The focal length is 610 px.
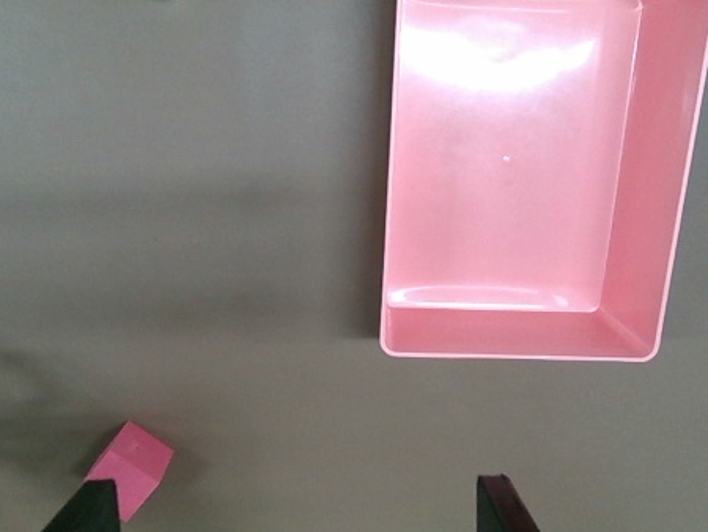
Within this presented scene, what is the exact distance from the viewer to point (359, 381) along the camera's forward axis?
0.640 metres

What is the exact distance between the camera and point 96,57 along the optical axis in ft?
1.793

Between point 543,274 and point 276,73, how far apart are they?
1.069 feet

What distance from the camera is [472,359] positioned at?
636 millimetres

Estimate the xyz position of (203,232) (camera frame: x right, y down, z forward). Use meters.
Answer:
(-0.147, -0.033, 0.593)

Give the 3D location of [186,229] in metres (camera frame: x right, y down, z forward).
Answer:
(-0.164, -0.036, 0.592)

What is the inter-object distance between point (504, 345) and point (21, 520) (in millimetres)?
571

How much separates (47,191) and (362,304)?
1.070 feet

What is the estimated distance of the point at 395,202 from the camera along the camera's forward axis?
0.592 metres

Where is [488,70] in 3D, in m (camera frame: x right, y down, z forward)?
(0.123, -0.180, 0.560)

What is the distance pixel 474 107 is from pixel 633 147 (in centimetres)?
15.2

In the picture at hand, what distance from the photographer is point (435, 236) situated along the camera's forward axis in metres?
0.602

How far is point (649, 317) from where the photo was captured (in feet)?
1.784

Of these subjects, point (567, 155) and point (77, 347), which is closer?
point (567, 155)

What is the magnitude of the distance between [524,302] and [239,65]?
14.21 inches

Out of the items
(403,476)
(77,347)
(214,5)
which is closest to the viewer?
(214,5)

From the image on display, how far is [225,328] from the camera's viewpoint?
62.0 cm

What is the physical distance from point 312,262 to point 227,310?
101 mm

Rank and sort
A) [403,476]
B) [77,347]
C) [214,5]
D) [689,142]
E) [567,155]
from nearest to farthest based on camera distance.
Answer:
[689,142] < [214,5] < [567,155] < [77,347] < [403,476]

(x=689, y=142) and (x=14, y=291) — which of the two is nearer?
(x=689, y=142)

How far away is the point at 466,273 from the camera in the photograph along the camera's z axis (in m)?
0.613

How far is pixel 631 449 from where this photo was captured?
0.669 metres
